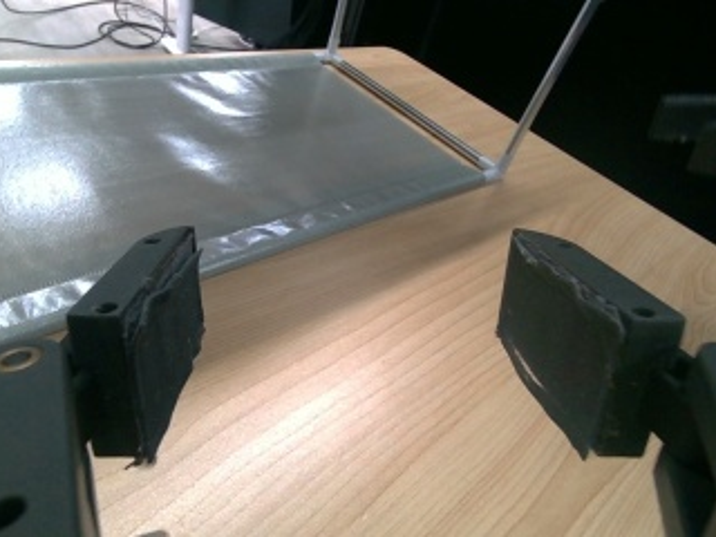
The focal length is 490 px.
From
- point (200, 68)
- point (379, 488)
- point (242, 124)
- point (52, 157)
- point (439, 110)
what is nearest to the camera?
point (379, 488)

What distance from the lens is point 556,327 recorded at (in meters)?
0.091

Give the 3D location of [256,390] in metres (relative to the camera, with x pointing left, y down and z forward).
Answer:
(0.050, 0.060, 0.236)

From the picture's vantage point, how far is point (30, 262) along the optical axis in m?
0.246

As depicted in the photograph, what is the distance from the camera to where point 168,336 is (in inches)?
3.35

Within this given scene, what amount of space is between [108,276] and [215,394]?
0.526ft

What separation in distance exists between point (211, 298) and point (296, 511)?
12.2 centimetres

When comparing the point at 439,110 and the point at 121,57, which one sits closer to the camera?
the point at 121,57

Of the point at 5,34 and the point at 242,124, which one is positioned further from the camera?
the point at 5,34

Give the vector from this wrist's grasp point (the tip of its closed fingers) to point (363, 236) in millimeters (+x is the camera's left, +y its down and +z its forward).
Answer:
(-7, -19, 246)

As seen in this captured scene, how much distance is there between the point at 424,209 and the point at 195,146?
0.622ft

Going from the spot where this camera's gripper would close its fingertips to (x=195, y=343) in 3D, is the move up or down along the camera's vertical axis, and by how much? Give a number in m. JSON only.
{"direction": "down", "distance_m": 0.020}

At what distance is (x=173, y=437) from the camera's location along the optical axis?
0.206 m

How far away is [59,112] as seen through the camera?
0.349 metres

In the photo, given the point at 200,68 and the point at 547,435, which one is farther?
the point at 200,68

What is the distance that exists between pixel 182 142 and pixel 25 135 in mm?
106

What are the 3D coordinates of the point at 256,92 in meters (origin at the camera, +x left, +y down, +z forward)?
(0.100, -0.171, 0.466)

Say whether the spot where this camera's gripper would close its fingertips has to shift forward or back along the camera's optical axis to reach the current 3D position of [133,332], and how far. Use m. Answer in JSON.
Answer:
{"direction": "back", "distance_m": 0.036}

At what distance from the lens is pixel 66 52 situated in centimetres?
169.9

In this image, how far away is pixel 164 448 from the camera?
0.202 meters

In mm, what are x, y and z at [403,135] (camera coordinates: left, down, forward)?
(-45, -133, 491)

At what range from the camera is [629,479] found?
10.52 inches

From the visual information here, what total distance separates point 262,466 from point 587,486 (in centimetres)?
16.7

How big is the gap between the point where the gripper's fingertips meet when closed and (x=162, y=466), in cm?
14.7

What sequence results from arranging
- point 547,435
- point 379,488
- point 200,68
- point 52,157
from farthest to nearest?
1. point 200,68
2. point 52,157
3. point 547,435
4. point 379,488

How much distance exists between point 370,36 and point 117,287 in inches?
63.58

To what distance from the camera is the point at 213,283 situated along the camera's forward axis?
10.93 inches
